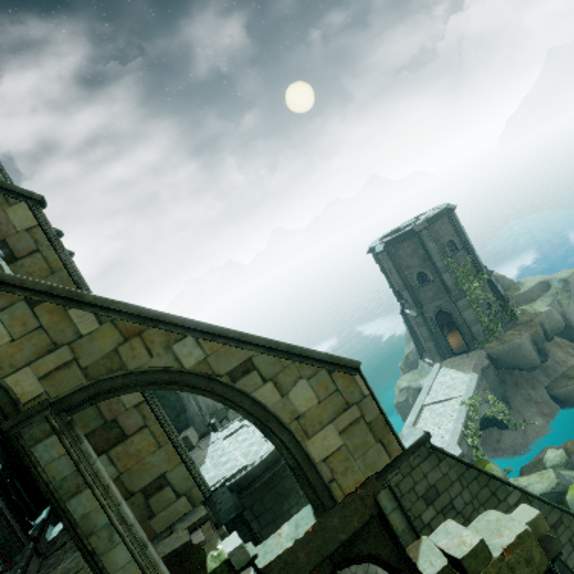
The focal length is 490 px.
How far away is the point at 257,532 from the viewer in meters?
14.3

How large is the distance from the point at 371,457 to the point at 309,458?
57.6 inches

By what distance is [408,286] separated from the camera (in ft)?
116

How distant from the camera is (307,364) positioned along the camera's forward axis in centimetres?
1047

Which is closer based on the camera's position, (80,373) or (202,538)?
(80,373)

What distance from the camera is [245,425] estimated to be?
61.7 feet

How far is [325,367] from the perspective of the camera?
10.6m

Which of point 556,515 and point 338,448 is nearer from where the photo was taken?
point 338,448

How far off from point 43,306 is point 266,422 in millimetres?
4784

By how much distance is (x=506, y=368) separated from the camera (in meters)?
32.3

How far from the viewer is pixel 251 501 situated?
1430cm

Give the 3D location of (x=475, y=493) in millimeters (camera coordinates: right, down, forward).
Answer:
(4504, 4905, 11496)

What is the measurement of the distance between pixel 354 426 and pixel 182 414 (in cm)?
1091

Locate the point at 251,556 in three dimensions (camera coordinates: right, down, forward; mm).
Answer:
(-694, 5497, 10178)

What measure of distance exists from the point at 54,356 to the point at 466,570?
7497mm

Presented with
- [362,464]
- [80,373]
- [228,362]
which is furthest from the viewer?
[362,464]

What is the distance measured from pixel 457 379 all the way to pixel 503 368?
13.3ft

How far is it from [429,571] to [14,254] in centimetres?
1179

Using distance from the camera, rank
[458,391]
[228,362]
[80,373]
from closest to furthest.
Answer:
[80,373] < [228,362] < [458,391]

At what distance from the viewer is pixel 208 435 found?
20.0m

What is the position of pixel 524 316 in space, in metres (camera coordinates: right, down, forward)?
(17.32, 2.18, 34.64)

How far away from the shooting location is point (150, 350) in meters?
9.56
